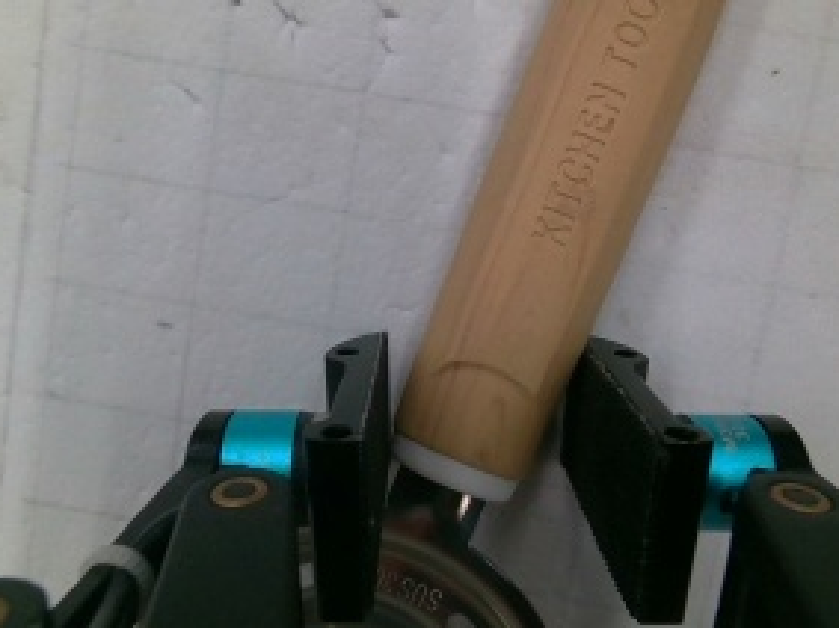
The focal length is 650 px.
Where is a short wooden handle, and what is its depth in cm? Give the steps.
Position in the image: (621, 48)
Edges: (477, 198), (617, 255)
Apparent span = √((617 − 477)² + (255 − 198)²) = 151 px
Real span ≈ 2.1 cm
Depth = focal length × real span ÷ apparent span = 650 × 2.1 ÷ 151 = 9.0 cm
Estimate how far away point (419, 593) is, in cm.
8.5
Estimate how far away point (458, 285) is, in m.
0.092
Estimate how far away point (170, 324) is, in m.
0.110
